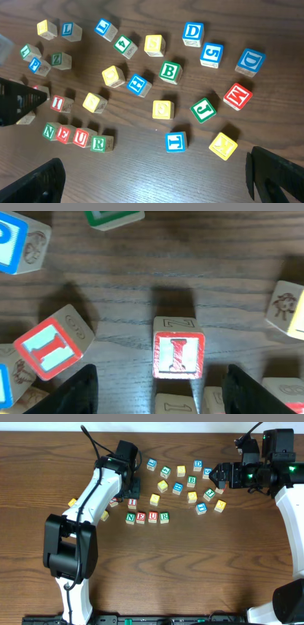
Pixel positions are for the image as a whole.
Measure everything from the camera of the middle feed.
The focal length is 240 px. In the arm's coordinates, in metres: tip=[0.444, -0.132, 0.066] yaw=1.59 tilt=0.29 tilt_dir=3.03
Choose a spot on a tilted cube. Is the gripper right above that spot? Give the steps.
Tilted cube: at (54, 344)
Going straight down, the gripper lands at: (154, 339)
Error right in the picture ≈ -0.057 m
Error up in the picture ≈ -0.003 m
Picture right, in the arm's axes = (cos(yaw), sin(yaw)) = (cos(1.59), sin(1.59)) = (-0.019, 1.000)
Picture up, in the arm's axes = (-sin(yaw), cos(yaw)) = (-1.000, -0.019)
Move = error right * picture right + error up * picture up = -0.057 * (-0.019, 1.000) + (-0.003) * (-1.000, -0.019) = (0.004, -0.057) m
Target = tip + move = (0.444, -0.132) + (0.004, -0.057) = (0.448, -0.189) m
Length of the move = sqrt(0.004^2 + (-0.057)^2) = 0.057 m
Lined up (within 0.02 m)? 0.057 >= 0.02, so no
